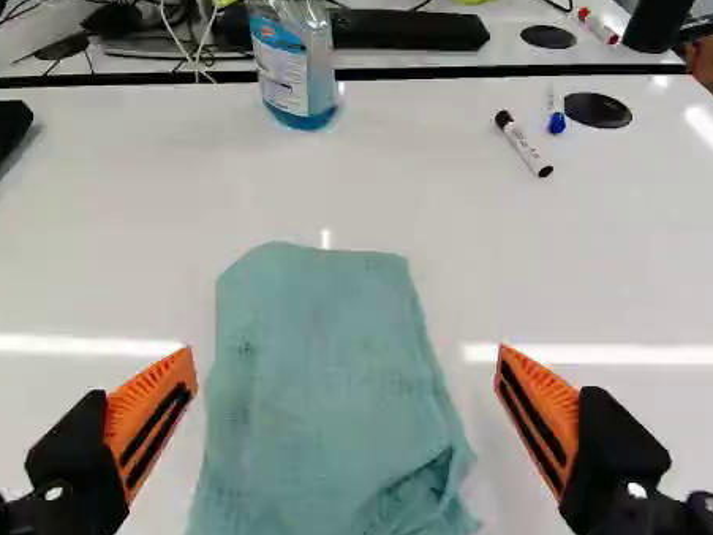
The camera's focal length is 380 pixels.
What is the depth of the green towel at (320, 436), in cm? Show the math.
Physical size ≈ 17.2 cm
Edges: (206, 425), (475, 452)
Size in the image = √((475 − 206)² + (452 − 425)²) = 270 px
Distance from the camera = focal length × physical size ÷ size in the image = 380 × 17.2 ÷ 270 = 24.2 cm
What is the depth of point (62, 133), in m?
0.487
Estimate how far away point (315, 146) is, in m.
0.463
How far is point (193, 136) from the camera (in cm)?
47.8
